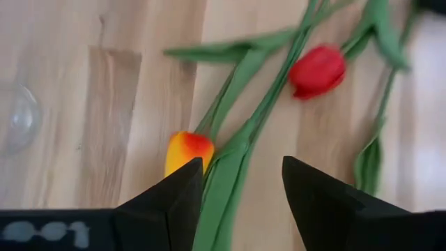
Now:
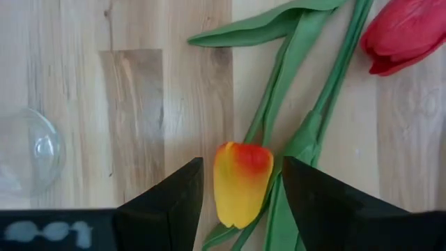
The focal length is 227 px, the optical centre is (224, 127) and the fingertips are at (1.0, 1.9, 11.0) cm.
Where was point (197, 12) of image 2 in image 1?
[176, 33]
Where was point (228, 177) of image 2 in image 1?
[177, 156]
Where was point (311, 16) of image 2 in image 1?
[256, 51]
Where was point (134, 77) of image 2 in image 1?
[115, 72]
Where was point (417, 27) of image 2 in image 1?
[319, 70]
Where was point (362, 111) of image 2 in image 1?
[288, 126]
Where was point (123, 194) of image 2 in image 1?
[87, 166]
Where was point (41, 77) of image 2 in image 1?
[33, 59]
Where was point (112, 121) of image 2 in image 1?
[89, 104]
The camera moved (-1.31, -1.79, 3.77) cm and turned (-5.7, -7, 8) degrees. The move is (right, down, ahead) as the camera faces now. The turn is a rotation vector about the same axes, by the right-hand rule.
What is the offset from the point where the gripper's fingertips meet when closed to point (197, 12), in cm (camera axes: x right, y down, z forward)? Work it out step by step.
Same point in image 1: (176, 33)
Lens distortion: small
Corrected for the turn = (176, 33) rotated by (5.7, 7, -8) degrees = (188, 14)
Disparity in x = 188 - 197 = -9 px, too small to triangulate
Estimated depth ~ 13.9 cm
Right of the camera = (x - centre x) * depth / focal length = (197 - 224) * 13.9 / 227 = -1.7 cm
Down from the camera = (y - centre y) * depth / focal length = (12 - 127) * 13.9 / 227 = -7.0 cm
Offset = (right, down, depth) - fingertips = (-1.7, -7.0, 13.9) - (1.0, 1.9, 11.0) = (-2.7, -8.9, 2.9) cm
Between the fingers? no
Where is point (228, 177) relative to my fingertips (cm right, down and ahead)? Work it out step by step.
Same point in image 1: (177, 156)
Lens distortion: small
Corrected for the turn = (177, 156) rotated by (5.7, 7, -8) degrees = (208, 137)
Disparity in y = 137 - 177 = -40 px
Pixels from centre = 137 - 127 = 10 px
Depth = (focal length * move down - pixels from centre * move ahead) / disparity = (227 * (-1.79) - 10 * 3.77) / (-40) = (-406.33 - 37.7) / (-40) = -444.03 / (-40) = 11.1 cm
Right of the camera = (x - centre x) * depth / focal length = (228 - 224) * 11.1 / 227 = 0.2 cm
Down from the camera = (y - centre y) * depth / focal length = (177 - 127) * 11.1 / 227 = 2.4 cm
Offset = (right, down, depth) - fingertips = (0.2, 2.4, 11.1) - (1.0, 1.9, 11.0) = (-0.8, 0.5, 0.1) cm
Between the fingers? yes
